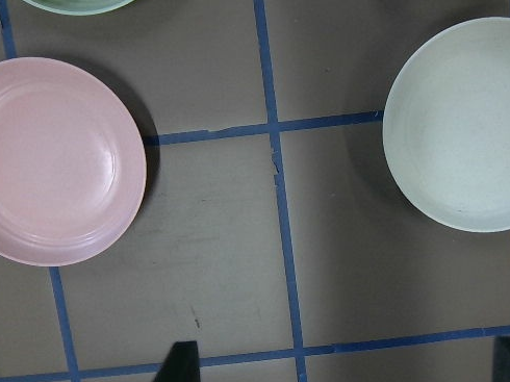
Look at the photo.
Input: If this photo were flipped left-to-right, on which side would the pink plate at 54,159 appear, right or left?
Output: right
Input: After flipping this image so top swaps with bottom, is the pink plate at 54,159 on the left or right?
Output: left
